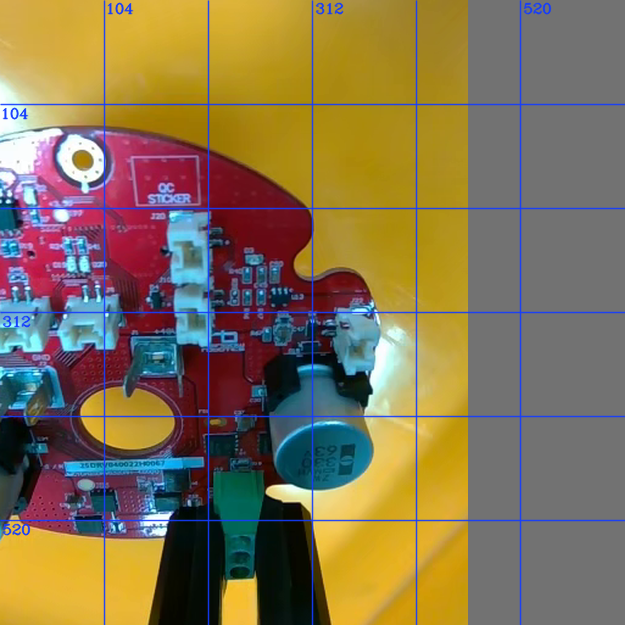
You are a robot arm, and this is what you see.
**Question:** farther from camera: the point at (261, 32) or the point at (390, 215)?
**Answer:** the point at (390, 215)

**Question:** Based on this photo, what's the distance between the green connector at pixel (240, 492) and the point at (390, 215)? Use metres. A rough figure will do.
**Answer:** around 0.08m

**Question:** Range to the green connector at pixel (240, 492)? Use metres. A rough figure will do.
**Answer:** around 0.11m

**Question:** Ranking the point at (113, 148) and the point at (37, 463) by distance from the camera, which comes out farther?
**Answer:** the point at (37, 463)

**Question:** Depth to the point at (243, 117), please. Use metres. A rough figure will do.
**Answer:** around 0.11m

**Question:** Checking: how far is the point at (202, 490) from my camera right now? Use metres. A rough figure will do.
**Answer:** around 0.12m

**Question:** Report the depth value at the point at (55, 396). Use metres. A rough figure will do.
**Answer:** around 0.10m

